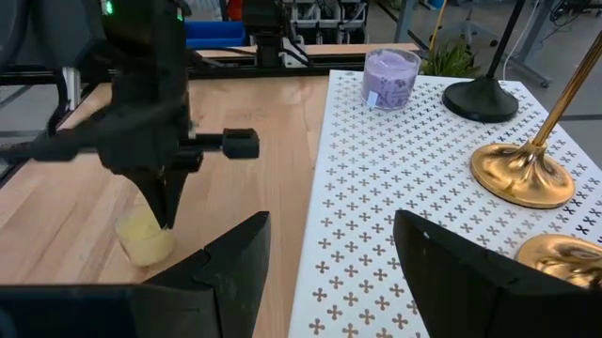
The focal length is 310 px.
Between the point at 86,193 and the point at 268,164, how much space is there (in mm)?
243

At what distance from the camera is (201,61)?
0.632 m

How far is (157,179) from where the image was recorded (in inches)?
10.81

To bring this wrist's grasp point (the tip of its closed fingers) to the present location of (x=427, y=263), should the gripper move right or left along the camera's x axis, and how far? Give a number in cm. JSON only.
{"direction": "right", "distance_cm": 2.4}

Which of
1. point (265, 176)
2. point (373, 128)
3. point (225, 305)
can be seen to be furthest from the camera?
point (265, 176)

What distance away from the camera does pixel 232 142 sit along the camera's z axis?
0.265 meters

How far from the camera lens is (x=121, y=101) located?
0.756ft

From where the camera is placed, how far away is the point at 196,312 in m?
0.050

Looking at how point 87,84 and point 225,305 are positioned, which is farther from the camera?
point 87,84

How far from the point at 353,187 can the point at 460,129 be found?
0.428 feet

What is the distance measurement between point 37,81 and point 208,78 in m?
0.349

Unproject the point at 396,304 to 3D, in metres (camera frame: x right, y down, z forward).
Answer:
(0.047, 0.068, 0.153)

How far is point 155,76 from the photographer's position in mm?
231

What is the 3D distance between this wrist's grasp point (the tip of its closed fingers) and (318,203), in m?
0.094

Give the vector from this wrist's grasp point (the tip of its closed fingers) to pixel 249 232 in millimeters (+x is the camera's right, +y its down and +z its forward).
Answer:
(-25, -1, -24)

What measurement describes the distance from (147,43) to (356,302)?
0.217 meters

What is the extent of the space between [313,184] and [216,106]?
40.7 cm

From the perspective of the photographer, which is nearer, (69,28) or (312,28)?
(69,28)

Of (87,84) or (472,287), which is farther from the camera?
(87,84)

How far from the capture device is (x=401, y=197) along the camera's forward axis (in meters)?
0.208

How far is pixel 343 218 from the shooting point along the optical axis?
194 mm

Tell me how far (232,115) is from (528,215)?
45.7 cm

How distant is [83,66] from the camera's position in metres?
0.175

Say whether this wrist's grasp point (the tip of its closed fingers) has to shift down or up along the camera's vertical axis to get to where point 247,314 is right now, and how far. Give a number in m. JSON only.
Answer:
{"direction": "down", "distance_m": 0.019}

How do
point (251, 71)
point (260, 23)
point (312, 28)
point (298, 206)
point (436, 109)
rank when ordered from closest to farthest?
point (436, 109), point (298, 206), point (260, 23), point (251, 71), point (312, 28)

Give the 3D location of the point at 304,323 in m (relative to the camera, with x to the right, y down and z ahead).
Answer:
(0.001, 0.074, 0.145)

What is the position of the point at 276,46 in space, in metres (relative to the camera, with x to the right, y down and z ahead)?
(-0.055, -0.258, 0.632)
